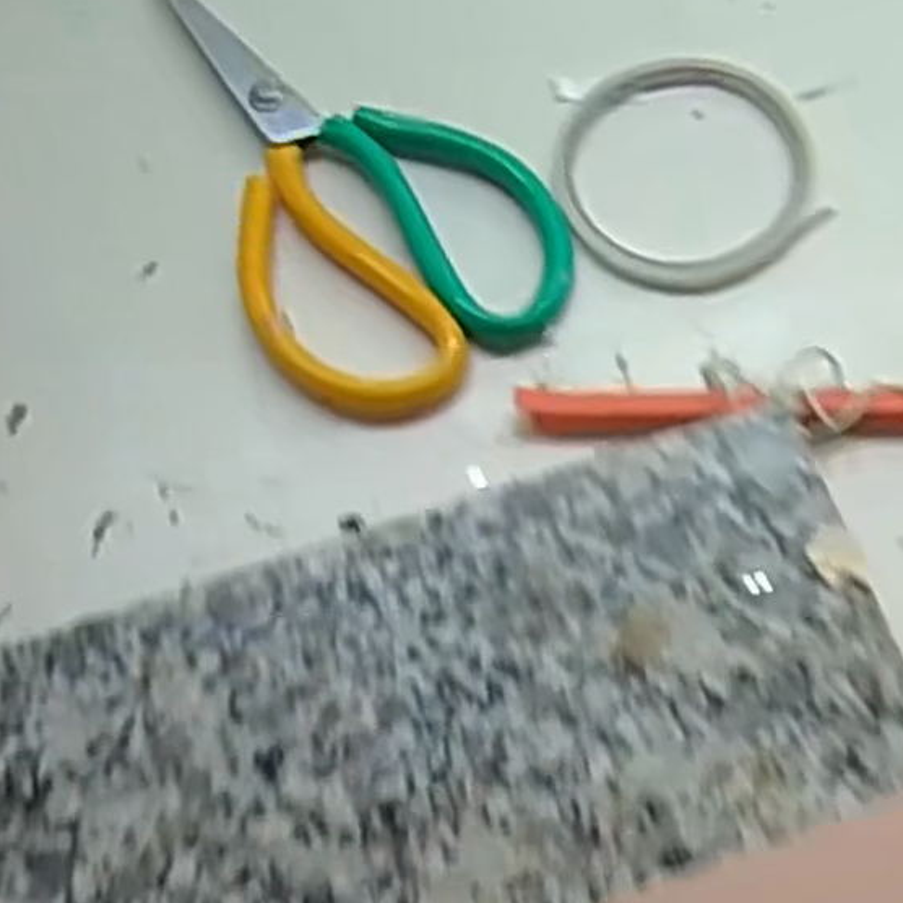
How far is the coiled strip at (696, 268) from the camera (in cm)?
40.6
